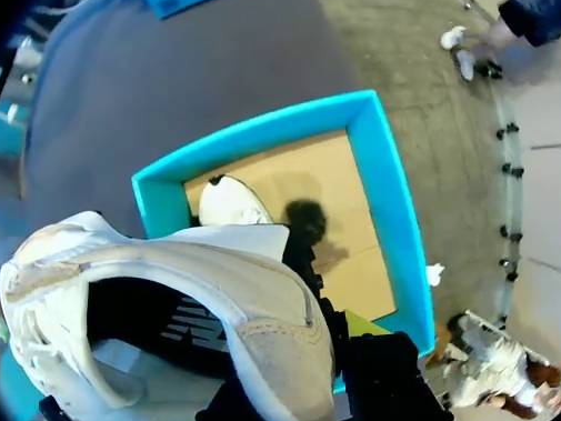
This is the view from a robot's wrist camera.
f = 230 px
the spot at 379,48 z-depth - 106.1 cm
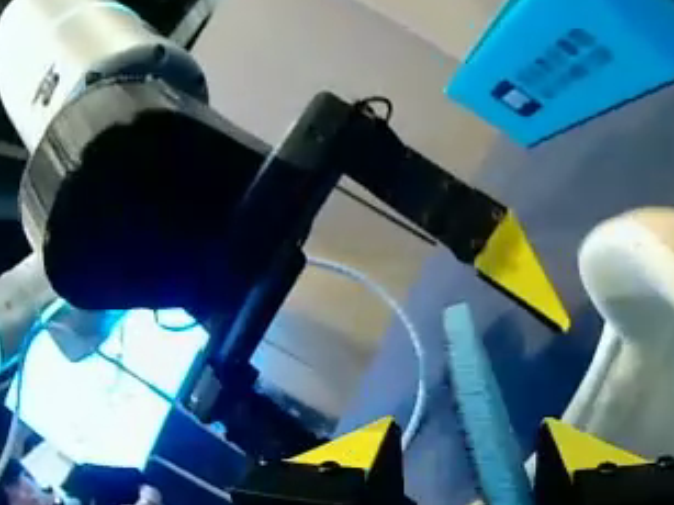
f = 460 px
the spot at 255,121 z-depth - 181.9 cm
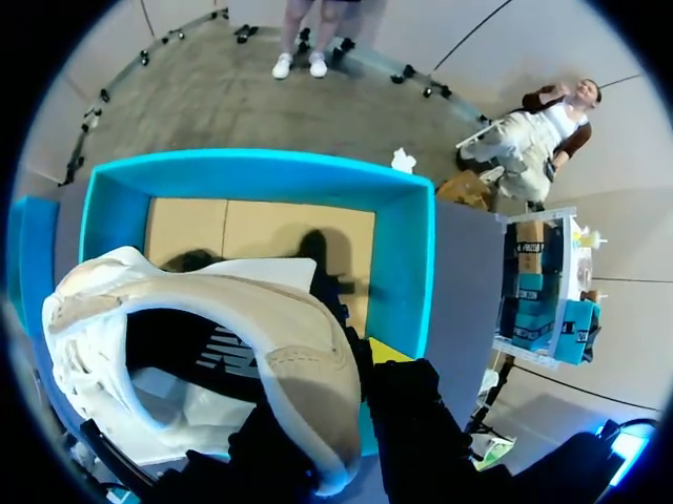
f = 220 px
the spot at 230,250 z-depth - 26.5 cm
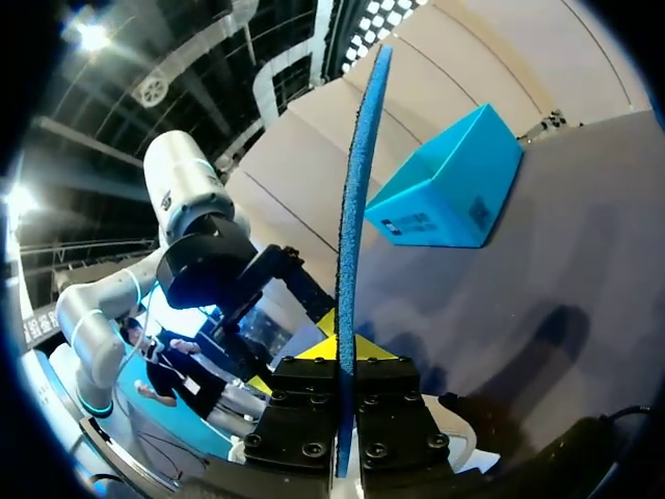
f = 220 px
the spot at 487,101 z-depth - 143.5 cm
